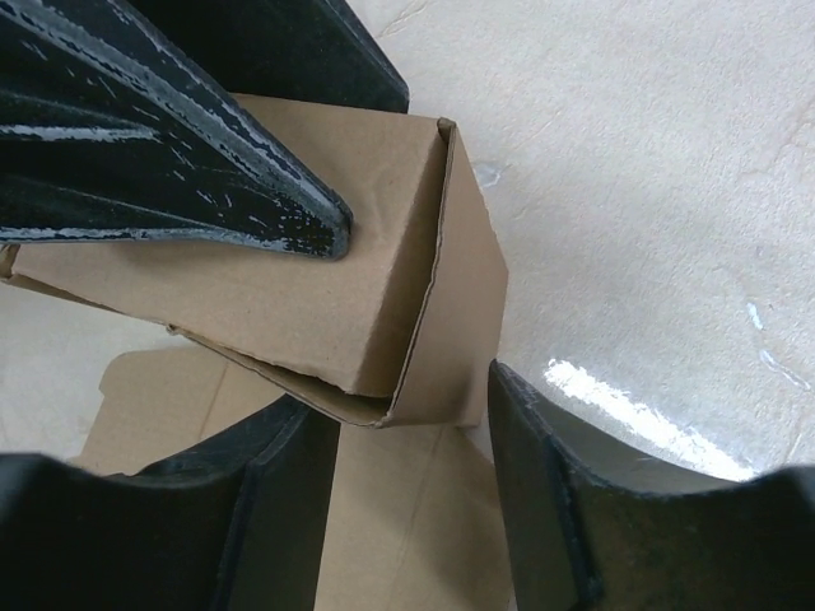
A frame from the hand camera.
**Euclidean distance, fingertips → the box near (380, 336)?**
roughly 5.6 cm

